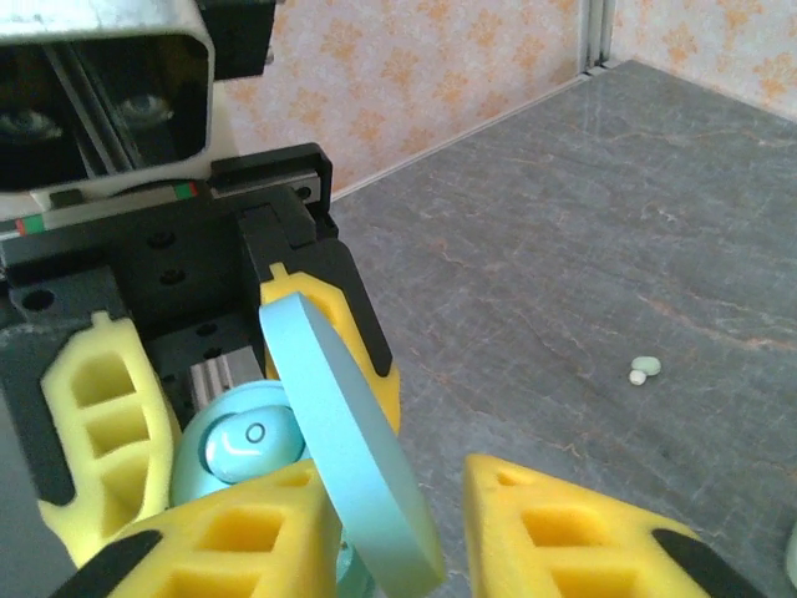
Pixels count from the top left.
How far is the lid at pixel <349, 436> from me, looking through this camera? Say it as you would aloud.
Seven centimetres.

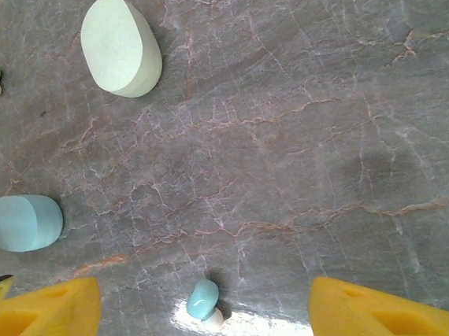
How far is the tiny blue earbud at pixel <203, 301> from me, looking through this camera? Say it as you would aloud.
Sixteen centimetres.

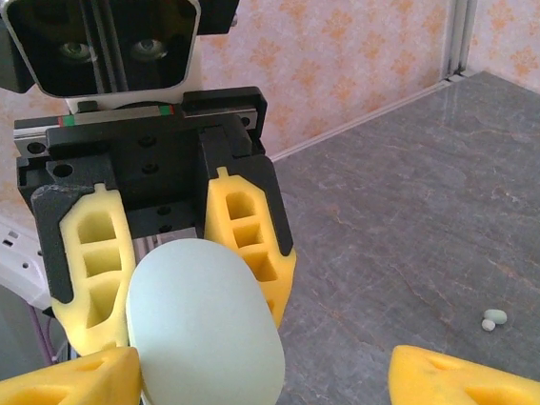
How far is the case at pixel <206, 341> from me, looking through this camera? Say it as you would aloud.
Ten centimetres.

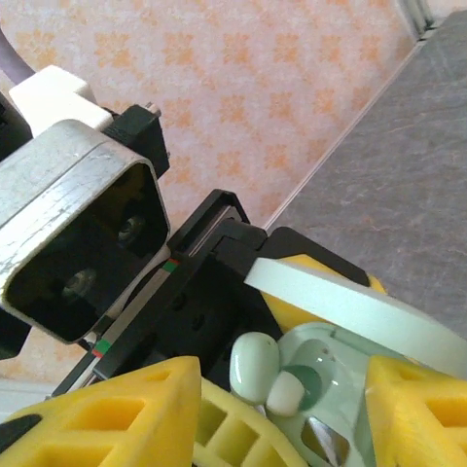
How far is the open charging case at pixel <342, 355> from me, looking through this camera? Say it as you would aloud.
Eleven centimetres.

